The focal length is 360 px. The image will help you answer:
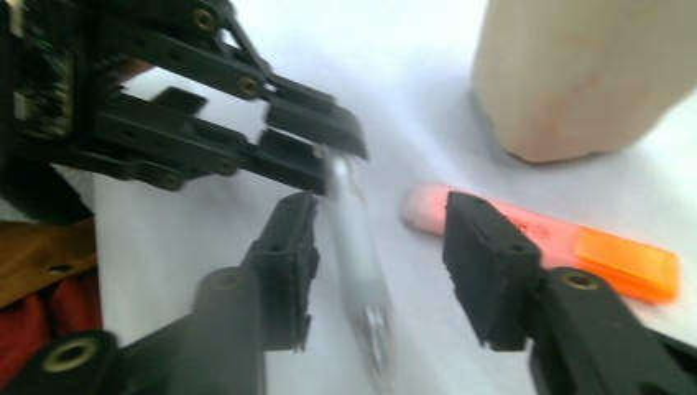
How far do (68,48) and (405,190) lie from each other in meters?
0.154

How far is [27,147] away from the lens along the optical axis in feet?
0.396

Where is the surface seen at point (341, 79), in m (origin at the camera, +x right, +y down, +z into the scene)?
(-0.005, -0.080, 0.245)

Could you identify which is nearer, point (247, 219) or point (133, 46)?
point (133, 46)

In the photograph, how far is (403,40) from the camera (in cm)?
25.9

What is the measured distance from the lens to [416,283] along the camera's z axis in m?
0.173

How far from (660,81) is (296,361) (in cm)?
19.4

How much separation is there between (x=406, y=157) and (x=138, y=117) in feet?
0.449

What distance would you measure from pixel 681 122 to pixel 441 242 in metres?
0.159

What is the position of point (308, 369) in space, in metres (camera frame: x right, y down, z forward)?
(-0.018, 0.077, 0.159)

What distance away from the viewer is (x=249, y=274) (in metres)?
0.069

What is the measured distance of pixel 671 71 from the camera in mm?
140

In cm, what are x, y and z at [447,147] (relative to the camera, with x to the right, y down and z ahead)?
(5.9, -2.9, 21.0)

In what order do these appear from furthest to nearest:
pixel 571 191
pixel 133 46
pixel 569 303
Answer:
pixel 571 191
pixel 133 46
pixel 569 303

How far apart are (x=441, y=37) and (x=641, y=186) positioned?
0.157 meters

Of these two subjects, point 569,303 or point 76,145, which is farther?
point 76,145

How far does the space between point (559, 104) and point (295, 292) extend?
0.469ft

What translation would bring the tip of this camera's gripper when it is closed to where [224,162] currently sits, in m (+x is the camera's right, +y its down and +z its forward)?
(-0.056, -0.020, 0.023)

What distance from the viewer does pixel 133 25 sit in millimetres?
107

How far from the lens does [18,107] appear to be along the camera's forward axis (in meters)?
0.113

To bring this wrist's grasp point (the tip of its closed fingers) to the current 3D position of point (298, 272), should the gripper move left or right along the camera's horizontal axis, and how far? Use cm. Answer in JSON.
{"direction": "left", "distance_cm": 1.9}

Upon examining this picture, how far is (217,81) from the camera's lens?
0.391 ft

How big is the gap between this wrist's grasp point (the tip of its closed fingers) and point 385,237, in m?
0.076

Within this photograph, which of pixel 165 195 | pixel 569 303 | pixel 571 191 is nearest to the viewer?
pixel 569 303

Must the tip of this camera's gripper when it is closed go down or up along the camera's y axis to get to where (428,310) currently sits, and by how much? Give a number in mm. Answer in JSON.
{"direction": "down", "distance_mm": 46}

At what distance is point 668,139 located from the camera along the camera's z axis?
0.653ft

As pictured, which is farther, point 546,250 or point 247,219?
point 247,219
